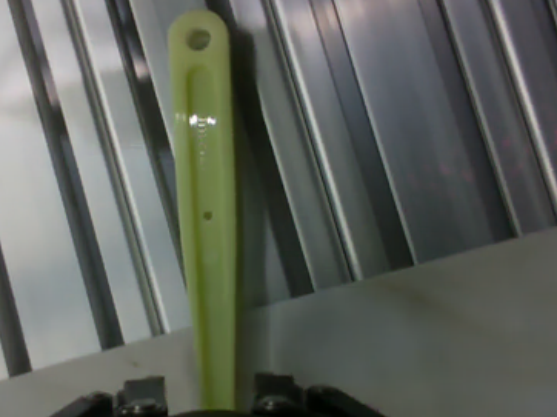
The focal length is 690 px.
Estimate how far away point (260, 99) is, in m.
0.279
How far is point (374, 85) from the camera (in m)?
0.274
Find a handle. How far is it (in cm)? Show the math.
Location: (206, 202)
Edge pixels: (178, 211), (237, 208)
Apparent size = √((237 − 178)² + (211 − 208)²) = 59 px
Real size ≈ 2.3 cm
Depth = focal length × real size / apparent size = 690 × 2.3 / 59 = 26.9 cm
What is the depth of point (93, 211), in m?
0.284
